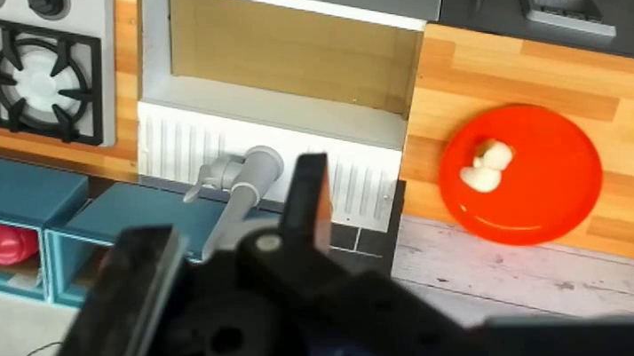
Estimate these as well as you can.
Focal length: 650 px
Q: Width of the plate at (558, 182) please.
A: approx. 0.19 m
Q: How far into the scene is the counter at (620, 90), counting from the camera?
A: approx. 0.72 m
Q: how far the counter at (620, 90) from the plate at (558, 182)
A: approx. 0.13 m
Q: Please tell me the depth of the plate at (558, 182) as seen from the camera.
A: approx. 0.76 m
